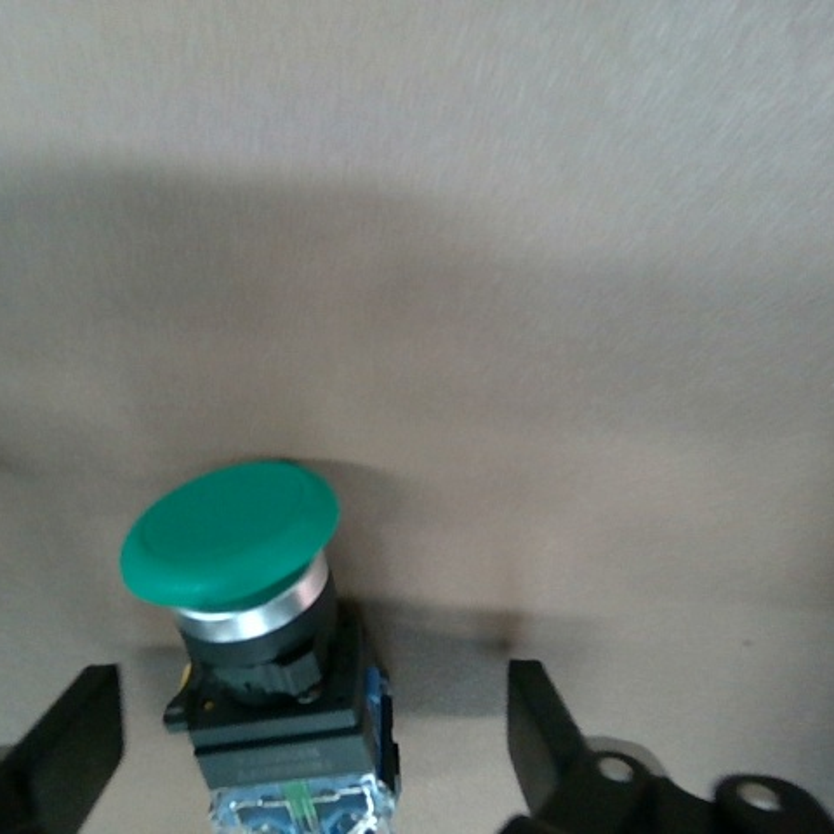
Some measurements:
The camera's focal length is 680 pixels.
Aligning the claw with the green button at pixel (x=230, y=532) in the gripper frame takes 1 centimeter left and 5 centimeters up.
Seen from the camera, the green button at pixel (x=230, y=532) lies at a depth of 11 centimeters.
